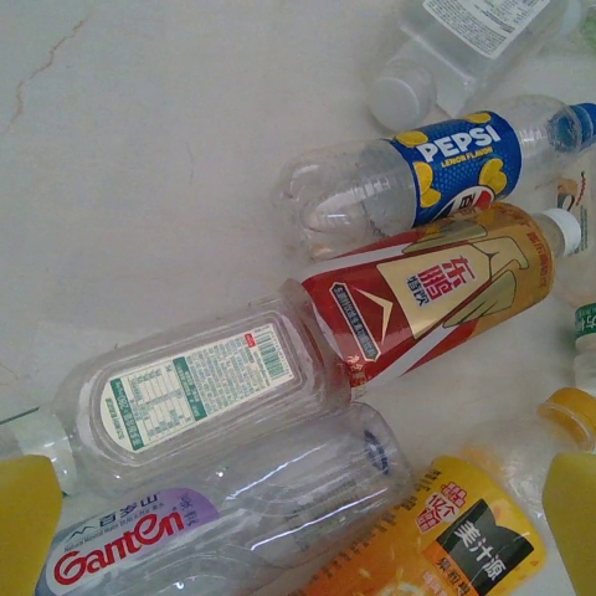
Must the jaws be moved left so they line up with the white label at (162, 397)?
Yes
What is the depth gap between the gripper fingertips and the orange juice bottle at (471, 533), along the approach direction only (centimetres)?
7
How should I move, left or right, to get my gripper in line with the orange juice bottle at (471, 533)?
right
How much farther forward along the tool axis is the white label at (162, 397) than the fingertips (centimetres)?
9
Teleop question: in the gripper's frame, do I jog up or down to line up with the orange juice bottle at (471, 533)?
down
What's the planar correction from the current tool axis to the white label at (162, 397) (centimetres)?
left by 5, down by 5
